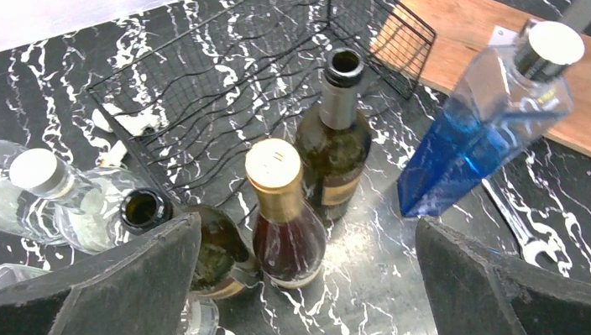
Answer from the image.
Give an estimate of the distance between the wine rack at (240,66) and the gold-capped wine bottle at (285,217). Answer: 43.9 centimetres
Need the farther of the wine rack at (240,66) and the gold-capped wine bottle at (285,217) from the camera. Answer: The wine rack
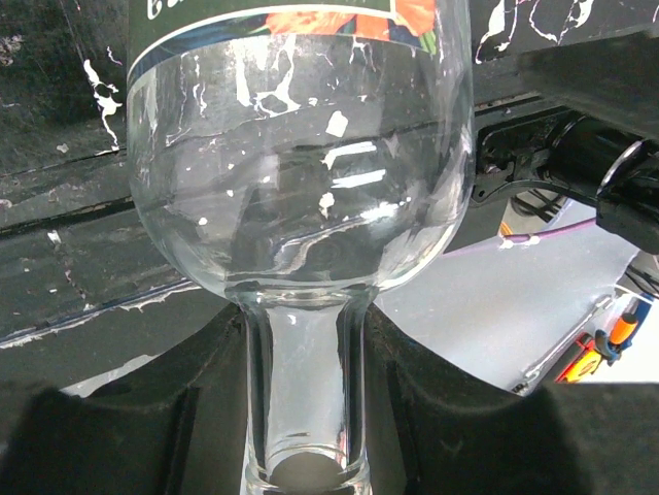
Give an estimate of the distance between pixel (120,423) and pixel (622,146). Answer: 38.4 centimetres
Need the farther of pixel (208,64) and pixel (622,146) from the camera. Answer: Pixel (622,146)
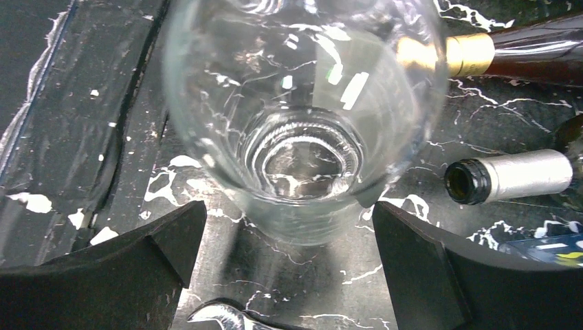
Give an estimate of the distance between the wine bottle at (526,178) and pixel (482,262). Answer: 14.9 centimetres
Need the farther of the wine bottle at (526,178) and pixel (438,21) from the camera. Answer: Pixel (438,21)
